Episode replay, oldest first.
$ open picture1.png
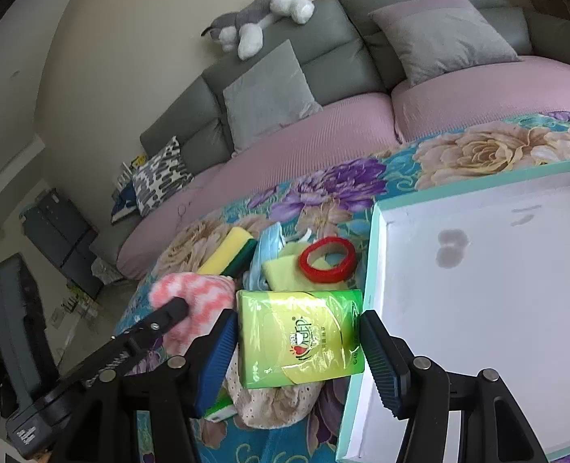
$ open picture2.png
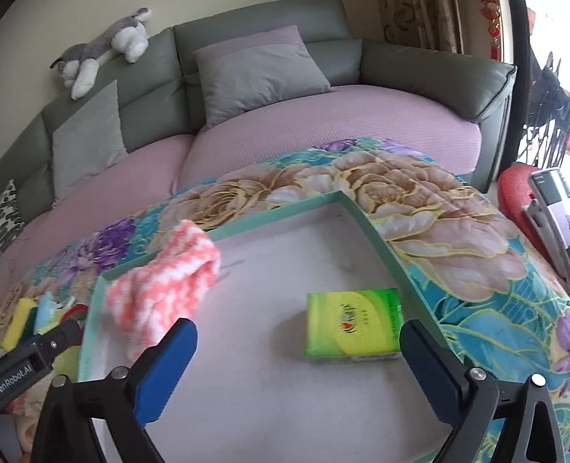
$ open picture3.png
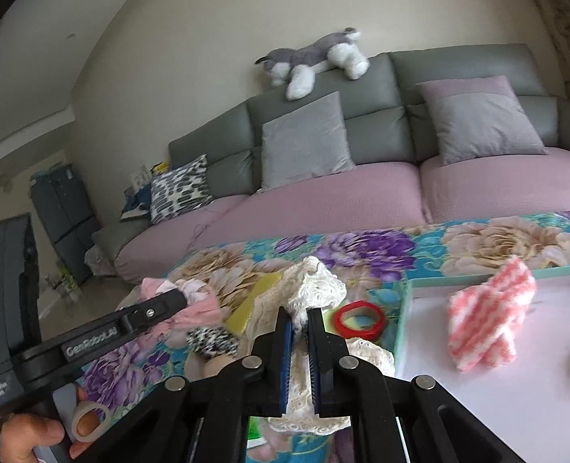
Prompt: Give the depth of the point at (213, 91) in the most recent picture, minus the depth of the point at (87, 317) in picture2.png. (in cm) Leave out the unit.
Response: 128.3

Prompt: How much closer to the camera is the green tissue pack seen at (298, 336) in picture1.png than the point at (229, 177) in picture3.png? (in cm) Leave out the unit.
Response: 121.5

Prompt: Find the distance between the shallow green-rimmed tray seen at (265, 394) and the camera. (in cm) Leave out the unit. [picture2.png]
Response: 14.3

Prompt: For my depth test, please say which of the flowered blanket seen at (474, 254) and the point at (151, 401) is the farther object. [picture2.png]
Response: flowered blanket seen at (474, 254)

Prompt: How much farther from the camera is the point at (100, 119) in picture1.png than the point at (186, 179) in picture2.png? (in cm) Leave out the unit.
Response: 118.5

